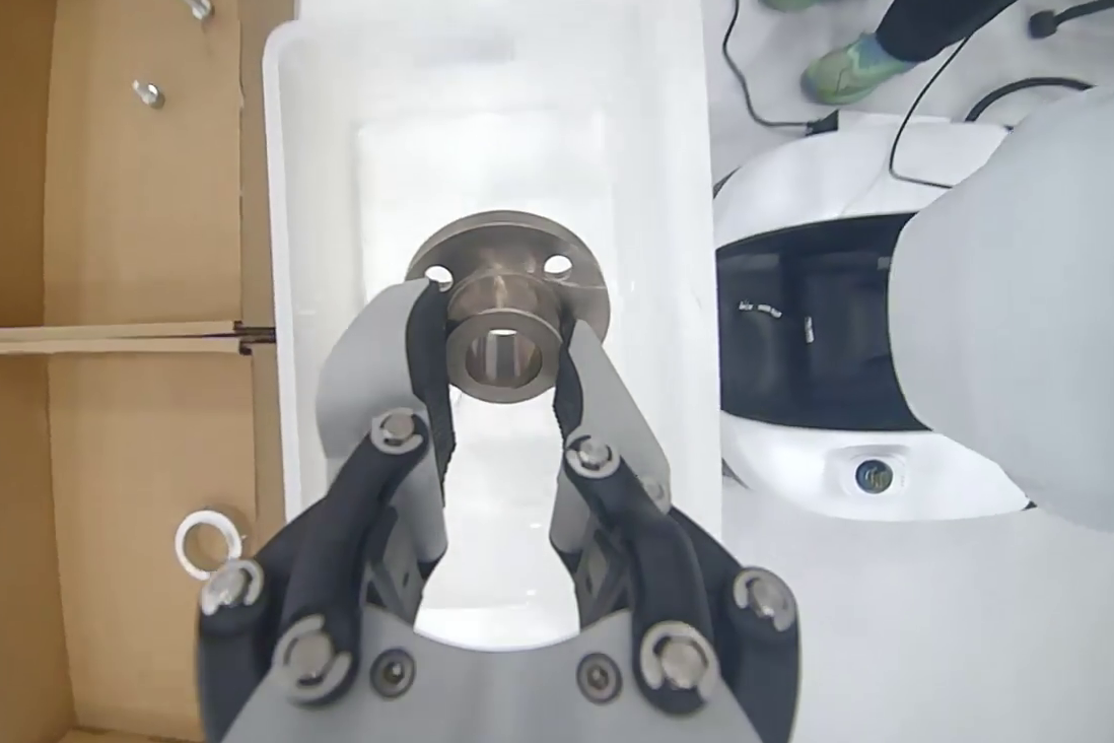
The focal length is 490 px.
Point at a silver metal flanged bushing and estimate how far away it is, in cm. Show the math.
Position in the image: (512, 274)
Edge pixels: (448, 328), (599, 266)
Size in the image = √((599 − 448)² + (328 − 266)²) = 163 px
True size ≈ 4.0 cm
Distance from the camera = focal length × true size ÷ size in the image = 490 × 4.0 ÷ 163 = 12.0 cm
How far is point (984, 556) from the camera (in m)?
0.982
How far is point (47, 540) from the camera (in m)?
0.347
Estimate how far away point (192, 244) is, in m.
0.341
